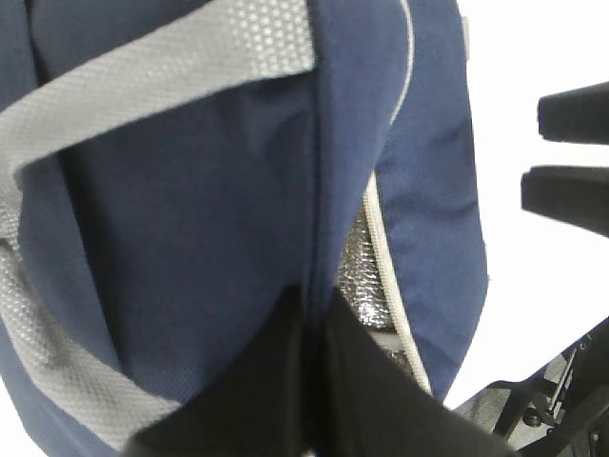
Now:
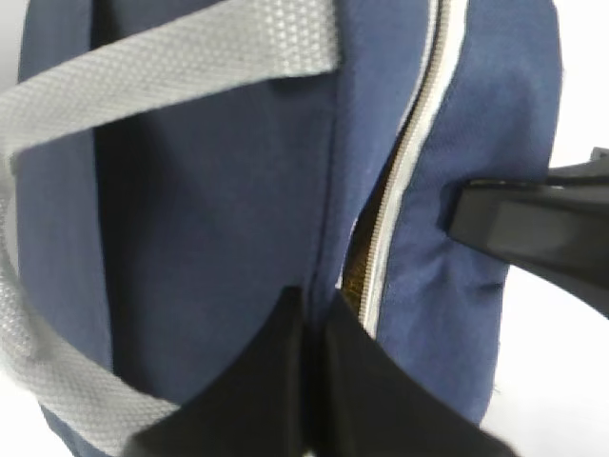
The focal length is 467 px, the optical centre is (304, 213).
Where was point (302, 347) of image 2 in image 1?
on the gripper
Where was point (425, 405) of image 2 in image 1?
on the gripper
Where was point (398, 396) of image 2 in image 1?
on the gripper
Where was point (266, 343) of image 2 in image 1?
on the gripper
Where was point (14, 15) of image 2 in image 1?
out of view
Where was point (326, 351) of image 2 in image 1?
on the gripper
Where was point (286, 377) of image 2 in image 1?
on the gripper
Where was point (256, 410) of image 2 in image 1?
on the gripper
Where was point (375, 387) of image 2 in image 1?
on the gripper
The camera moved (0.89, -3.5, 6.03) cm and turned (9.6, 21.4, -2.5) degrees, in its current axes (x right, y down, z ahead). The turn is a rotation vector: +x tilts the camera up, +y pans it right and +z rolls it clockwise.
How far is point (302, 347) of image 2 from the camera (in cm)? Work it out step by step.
In image 1: it moves with the camera, so can't triangulate
Depth by eye ≈ 9.2 cm
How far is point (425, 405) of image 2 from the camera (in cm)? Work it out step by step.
In image 1: it moves with the camera, so can't triangulate
Depth by eye ≈ 6.9 cm
